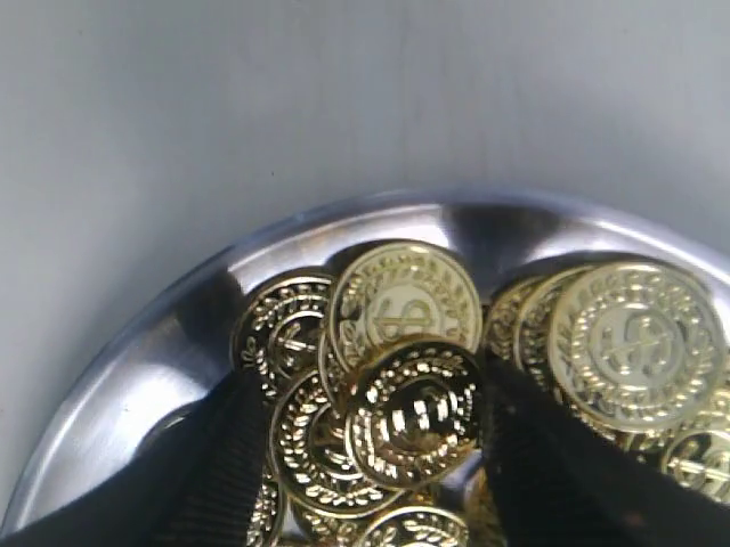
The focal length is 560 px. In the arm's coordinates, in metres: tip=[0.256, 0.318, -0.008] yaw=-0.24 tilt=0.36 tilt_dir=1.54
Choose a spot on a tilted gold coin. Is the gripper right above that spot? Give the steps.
Tilted gold coin: at (413, 414)
Spot straight below the gripper: (370, 409)
Error right in the picture ≈ 0.009 m
Error up in the picture ≈ 0.000 m
Picture right, in the arm's axes = (cos(yaw), sin(yaw)) = (cos(-0.24), sin(-0.24)) = (0.971, -0.238)
Picture up, in the arm's axes = (-sin(yaw), cos(yaw)) = (0.238, 0.971)
Move = error right × picture right + error up × picture up = 0.009 × (0.971, -0.238) + 0.000 × (0.238, 0.971) = (0.009, -0.002) m
Goal = tip + move = (0.256, 0.318) + (0.009, -0.002) = (0.265, 0.316) m
Length of the move = √(0.009² + (-0.002)²) = 0.009 m
Lined up (within 0.02 m)? 0.009 < 0.02, so yes
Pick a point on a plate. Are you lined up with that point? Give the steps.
Plate: at (149, 365)
Spot straight below the gripper: (370, 409)
Error right in the picture ≈ -0.050 m
Error up in the picture ≈ 0.006 m
Picture right, in the arm's axes = (cos(yaw), sin(yaw)) = (cos(-0.24), sin(-0.24)) = (0.971, -0.238)
Picture up, in the arm's axes = (-sin(yaw), cos(yaw)) = (0.238, 0.971)
Move = error right × picture right + error up × picture up = -0.050 × (0.971, -0.238) + 0.006 × (0.238, 0.971) = (-0.047, 0.018) m
Goal = tip + move = (0.256, 0.318) + (-0.047, 0.018) = (0.209, 0.336) m
Length of the move = √((-0.047)² + 0.018²) = 0.050 m
Lined up (within 0.02 m)? 0.050 ≥ 0.02, so no
